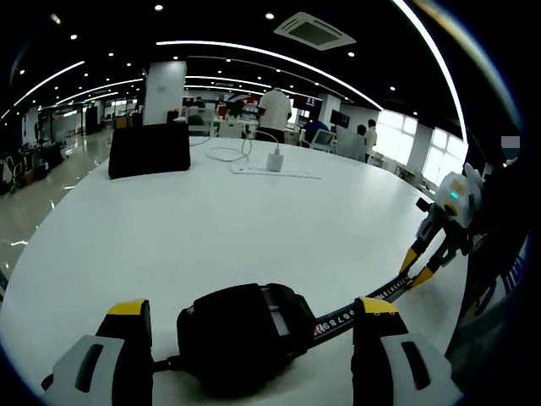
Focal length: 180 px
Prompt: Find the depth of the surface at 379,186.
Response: 724 mm

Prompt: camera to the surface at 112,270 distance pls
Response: 148 mm

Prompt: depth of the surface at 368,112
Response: 4796 mm

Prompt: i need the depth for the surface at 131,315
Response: 66 mm

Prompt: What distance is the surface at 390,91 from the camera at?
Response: 3136 mm

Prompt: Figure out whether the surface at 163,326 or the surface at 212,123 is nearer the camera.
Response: the surface at 163,326

